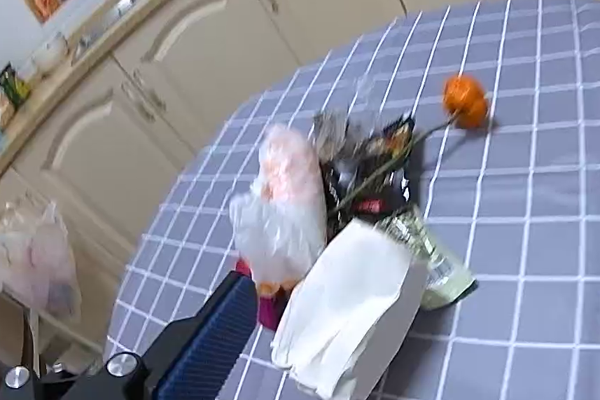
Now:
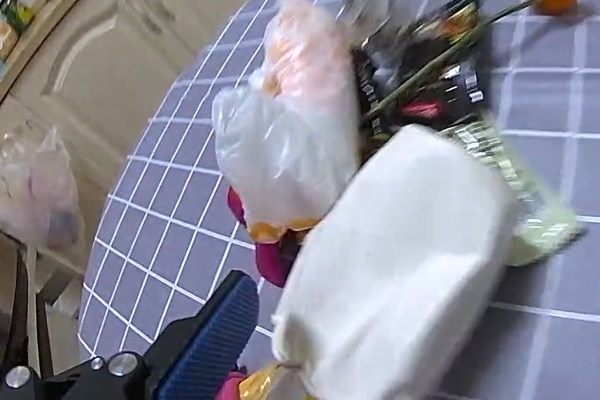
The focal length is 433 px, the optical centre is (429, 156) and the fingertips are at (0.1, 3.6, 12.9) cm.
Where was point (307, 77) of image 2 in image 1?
[290, 185]
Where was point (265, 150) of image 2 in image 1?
[265, 236]
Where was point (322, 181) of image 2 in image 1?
[302, 256]
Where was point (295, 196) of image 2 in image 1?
[284, 266]
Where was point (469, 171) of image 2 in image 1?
[388, 247]
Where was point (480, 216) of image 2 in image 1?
[394, 274]
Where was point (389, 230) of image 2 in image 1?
[341, 285]
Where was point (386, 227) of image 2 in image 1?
[339, 284]
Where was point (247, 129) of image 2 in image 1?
[253, 222]
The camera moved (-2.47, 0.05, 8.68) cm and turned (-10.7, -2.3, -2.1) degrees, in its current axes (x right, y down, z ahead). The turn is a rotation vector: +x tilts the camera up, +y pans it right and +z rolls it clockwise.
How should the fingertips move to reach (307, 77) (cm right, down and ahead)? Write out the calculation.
In image 1: (290, 185)
Lens distortion: too large to triangulate
Estimated depth: about 18.1 cm
Right of the camera: about -5.3 cm
Down from the camera: about -3.4 cm
Offset = (right, down, depth) - fingertips = (-5.3, -3.4, 18.1) - (0.1, 3.6, 12.9) = (-5.4, -7.0, 5.2) cm
Between the fingers? no
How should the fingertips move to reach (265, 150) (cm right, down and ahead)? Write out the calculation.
In image 1: (265, 236)
Lens distortion: too large to triangulate
Estimated depth: about 14.8 cm
Right of the camera: about -5.9 cm
Down from the camera: about -0.2 cm
Offset = (right, down, depth) - fingertips = (-5.9, -0.2, 14.8) - (0.1, 3.6, 12.9) = (-6.0, -3.8, 1.9) cm
Between the fingers? no
